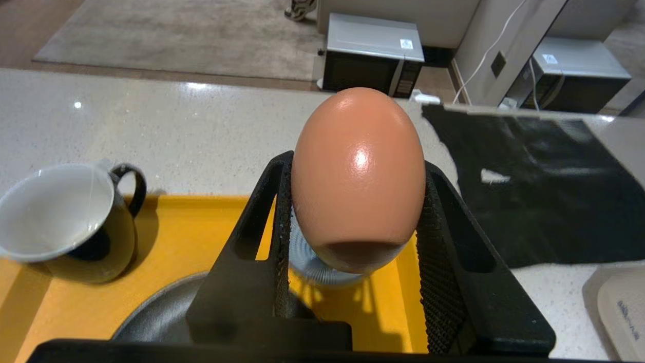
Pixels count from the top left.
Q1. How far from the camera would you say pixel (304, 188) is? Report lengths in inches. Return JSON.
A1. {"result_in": 3.8}

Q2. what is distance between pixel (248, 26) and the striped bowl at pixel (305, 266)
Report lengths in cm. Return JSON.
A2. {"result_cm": 214.4}

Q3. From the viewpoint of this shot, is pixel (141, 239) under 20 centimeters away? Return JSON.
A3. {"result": false}

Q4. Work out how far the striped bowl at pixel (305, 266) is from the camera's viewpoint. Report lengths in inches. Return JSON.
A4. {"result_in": 12.2}

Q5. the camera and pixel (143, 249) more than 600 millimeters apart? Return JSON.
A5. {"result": false}

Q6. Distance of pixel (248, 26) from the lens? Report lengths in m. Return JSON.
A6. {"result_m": 2.110}

